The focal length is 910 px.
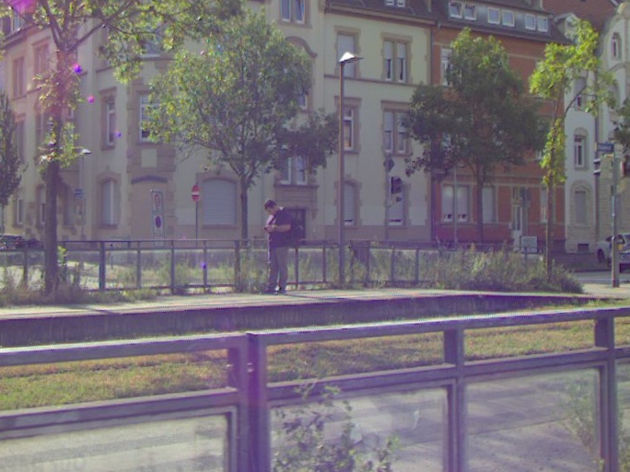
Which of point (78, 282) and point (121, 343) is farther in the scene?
point (78, 282)

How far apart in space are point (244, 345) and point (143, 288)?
4.66 metres

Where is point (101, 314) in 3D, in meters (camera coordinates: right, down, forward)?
(-2.92, 1.04, 12.15)

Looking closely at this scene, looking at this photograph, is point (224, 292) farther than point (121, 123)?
No

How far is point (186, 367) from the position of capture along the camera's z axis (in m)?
9.53

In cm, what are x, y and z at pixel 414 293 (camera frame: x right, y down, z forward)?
(165, 94, 1603)

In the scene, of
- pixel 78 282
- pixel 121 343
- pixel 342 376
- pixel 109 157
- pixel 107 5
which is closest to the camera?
pixel 342 376

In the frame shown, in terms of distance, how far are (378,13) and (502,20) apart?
9.51 metres

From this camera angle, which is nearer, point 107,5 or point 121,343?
point 121,343

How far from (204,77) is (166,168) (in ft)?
36.9

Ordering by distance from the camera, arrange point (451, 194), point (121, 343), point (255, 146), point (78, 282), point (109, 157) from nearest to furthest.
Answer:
point (121, 343) < point (78, 282) < point (255, 146) < point (109, 157) < point (451, 194)

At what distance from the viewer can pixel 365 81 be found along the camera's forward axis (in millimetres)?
46444

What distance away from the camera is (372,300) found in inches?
605

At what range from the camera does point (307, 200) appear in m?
43.8

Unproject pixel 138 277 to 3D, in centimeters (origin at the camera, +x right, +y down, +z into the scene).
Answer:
(-306, 70, 1545)

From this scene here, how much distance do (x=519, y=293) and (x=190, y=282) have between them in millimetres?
6103

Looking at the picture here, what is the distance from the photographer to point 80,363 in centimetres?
942

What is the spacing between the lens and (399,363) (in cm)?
996

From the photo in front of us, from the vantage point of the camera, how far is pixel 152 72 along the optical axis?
38855 mm

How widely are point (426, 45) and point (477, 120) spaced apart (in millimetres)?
9537

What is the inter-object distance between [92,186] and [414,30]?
61.9 ft

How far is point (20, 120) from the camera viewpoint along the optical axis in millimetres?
48722

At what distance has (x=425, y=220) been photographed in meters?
49.3
